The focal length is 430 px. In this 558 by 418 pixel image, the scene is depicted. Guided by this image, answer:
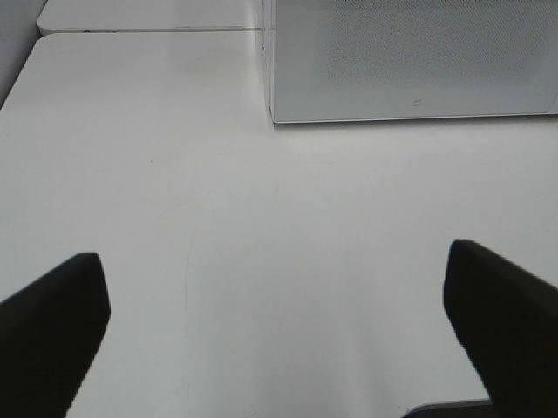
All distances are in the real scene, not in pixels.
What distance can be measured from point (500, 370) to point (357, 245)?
1.096 feet

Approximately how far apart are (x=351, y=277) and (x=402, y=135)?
0.717 ft

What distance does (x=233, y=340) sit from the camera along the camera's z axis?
36.5 centimetres

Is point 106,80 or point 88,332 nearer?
point 88,332

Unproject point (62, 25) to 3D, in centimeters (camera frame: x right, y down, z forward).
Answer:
(-34.3, -26.2, 69.3)

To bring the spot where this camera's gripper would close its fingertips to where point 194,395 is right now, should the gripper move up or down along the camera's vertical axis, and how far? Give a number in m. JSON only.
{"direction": "down", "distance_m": 0.128}

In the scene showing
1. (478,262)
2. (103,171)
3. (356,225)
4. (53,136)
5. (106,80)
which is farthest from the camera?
(106,80)

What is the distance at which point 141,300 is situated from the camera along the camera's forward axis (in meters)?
0.387

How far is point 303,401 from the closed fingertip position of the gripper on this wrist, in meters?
0.253

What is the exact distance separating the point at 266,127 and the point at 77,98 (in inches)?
10.06

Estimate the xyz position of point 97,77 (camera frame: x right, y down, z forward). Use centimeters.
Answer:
(-25.2, -15.8, 60.7)

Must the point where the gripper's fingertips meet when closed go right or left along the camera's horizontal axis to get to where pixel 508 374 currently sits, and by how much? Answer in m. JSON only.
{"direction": "right", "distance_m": 0.051}

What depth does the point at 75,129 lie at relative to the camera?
0.534 m

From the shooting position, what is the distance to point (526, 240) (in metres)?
0.441

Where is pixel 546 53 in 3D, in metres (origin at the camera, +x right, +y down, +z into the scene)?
(0.302, -0.154, 0.489)

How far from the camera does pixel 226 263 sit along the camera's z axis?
1.358 ft

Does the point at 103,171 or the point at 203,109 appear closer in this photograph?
the point at 103,171

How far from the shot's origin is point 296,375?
348 millimetres

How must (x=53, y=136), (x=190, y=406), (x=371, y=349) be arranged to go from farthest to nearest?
(x=53, y=136) → (x=371, y=349) → (x=190, y=406)

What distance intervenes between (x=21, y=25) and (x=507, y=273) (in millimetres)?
747

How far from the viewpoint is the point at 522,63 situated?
496mm

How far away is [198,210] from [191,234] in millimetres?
32

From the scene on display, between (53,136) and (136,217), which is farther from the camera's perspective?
(53,136)

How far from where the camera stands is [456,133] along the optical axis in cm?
54.5

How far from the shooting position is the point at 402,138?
53.8 cm

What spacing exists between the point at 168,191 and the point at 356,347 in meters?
0.251

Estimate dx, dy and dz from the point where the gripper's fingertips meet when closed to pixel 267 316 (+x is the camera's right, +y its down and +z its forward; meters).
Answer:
(-0.009, 0.080, 0.259)
